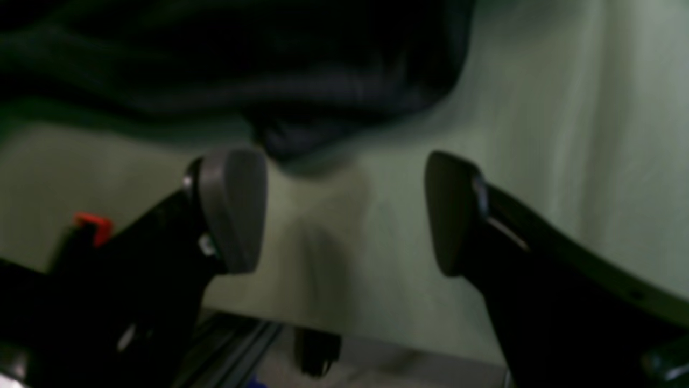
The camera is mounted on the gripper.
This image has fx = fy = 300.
depth diff the spot at (289,365) - the t-shirt seen at (269,81):
76.4 cm.
camera range to the spot at (351,230):
14.9 cm.
the spot at (478,22) camera range:
14.5 cm.
the spot at (86,62) depth from viewpoint:
16.0 cm.
the spot at (533,160) depth (from camera):
14.2 cm.
range to the spot at (407,56):
14.8 cm.
